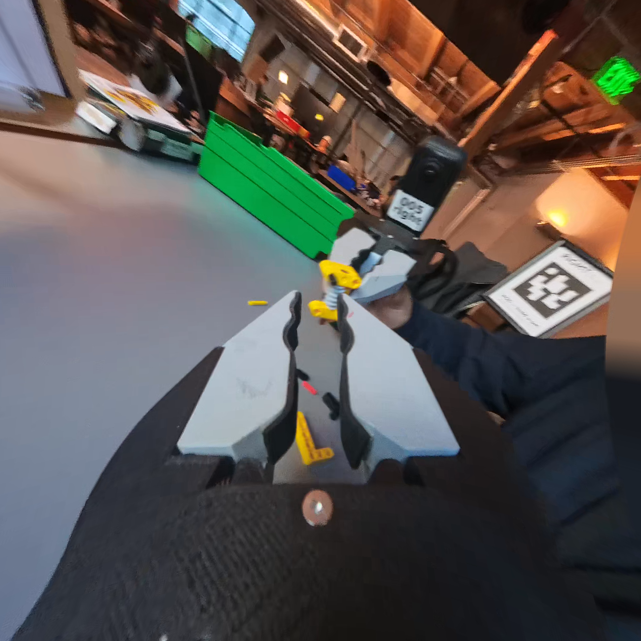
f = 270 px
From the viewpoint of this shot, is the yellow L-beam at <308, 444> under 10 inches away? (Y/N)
Y
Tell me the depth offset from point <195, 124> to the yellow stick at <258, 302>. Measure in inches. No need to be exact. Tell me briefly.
Estimated -16 inches.
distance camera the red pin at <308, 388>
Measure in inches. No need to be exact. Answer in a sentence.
I'd estimate 10 inches.
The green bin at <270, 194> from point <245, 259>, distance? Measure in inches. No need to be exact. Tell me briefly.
7 inches or so.
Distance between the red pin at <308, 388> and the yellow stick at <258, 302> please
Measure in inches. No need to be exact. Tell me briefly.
~5 inches
